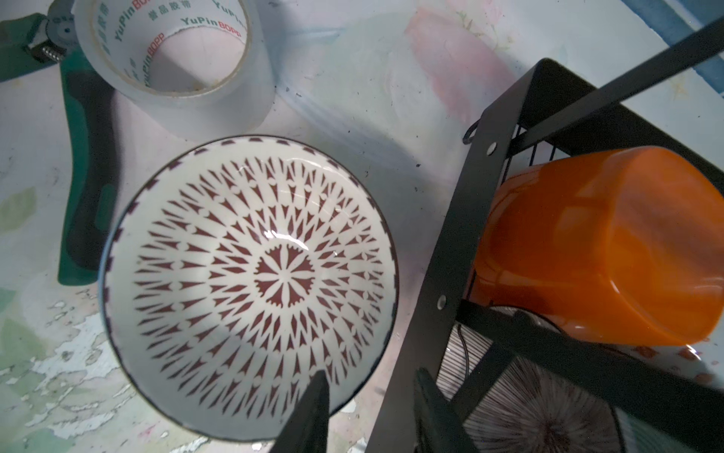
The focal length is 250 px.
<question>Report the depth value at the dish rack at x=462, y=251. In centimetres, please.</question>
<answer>About 14.6 centimetres</answer>
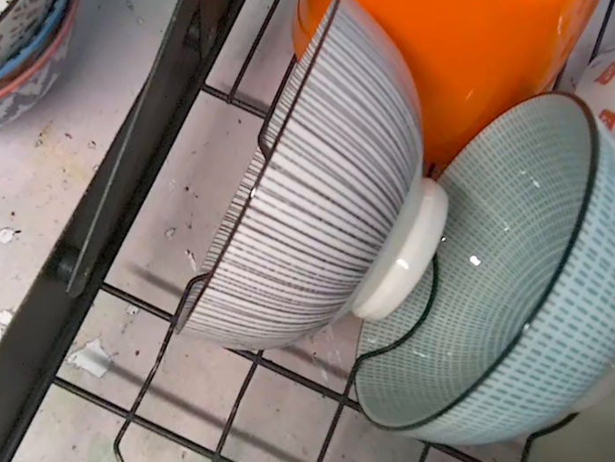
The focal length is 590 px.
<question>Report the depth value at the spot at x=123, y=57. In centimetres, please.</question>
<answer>About 28.2 centimetres</answer>
